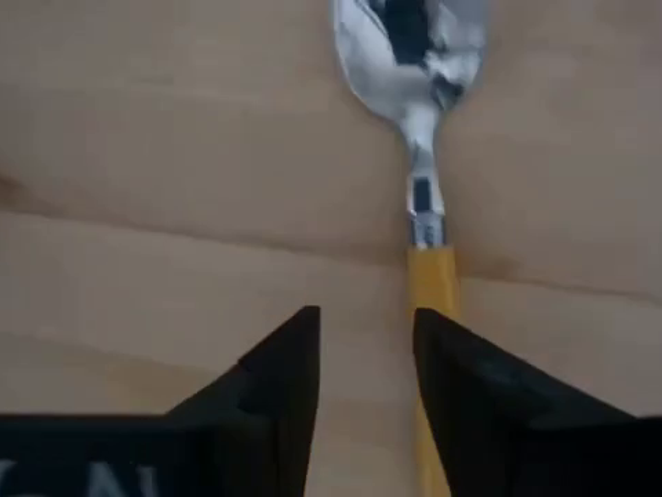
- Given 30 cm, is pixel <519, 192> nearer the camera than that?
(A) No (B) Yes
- B
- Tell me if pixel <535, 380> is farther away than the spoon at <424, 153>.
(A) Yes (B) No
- B
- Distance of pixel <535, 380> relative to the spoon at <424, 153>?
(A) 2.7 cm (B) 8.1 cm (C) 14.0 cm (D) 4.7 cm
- B
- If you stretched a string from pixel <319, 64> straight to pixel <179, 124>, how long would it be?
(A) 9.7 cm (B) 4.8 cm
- B
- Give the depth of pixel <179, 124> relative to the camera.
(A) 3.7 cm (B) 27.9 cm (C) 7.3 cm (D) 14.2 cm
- D
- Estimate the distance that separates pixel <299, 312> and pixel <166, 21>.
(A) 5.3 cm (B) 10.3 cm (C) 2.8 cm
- B
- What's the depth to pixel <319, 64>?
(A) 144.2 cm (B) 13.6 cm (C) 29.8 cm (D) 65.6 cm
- B
